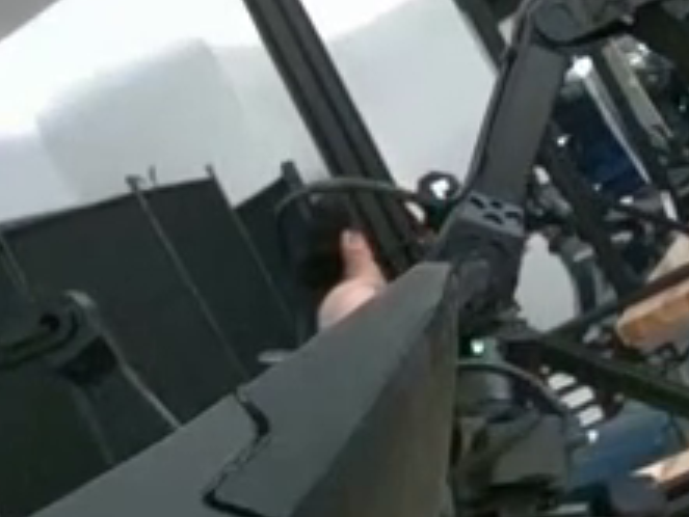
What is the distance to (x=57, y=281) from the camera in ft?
10.610

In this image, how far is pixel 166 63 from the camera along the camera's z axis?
4020mm

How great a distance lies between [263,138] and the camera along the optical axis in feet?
12.670

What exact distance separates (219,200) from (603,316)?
2.196 m

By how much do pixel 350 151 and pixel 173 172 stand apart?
3.350 m

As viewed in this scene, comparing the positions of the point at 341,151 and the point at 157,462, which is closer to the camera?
the point at 157,462

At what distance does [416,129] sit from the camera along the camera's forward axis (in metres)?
3.537

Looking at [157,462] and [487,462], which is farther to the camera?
[487,462]

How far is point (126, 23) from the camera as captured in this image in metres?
4.077

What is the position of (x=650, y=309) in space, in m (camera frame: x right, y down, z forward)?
(0.543, 0.095, 1.775)

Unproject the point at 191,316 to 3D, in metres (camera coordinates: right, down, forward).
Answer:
(-0.469, 0.175, 3.514)

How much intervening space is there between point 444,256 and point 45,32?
12.937ft

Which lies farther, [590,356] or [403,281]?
[590,356]

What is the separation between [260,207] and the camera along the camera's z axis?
12.705ft

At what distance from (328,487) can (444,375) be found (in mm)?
32

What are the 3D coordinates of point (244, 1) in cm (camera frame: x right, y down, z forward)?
(-7.8, -20.8, 84.0)

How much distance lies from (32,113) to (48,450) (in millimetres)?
2083

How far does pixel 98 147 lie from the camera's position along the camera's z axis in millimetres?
4264

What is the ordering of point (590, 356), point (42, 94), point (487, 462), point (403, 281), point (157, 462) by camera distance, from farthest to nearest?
point (42, 94), point (590, 356), point (487, 462), point (403, 281), point (157, 462)

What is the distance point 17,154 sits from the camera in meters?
4.496

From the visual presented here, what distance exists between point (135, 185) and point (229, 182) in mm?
398

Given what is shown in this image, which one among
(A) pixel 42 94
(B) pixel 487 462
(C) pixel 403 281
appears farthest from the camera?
(A) pixel 42 94

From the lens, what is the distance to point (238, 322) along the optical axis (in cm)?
363.5
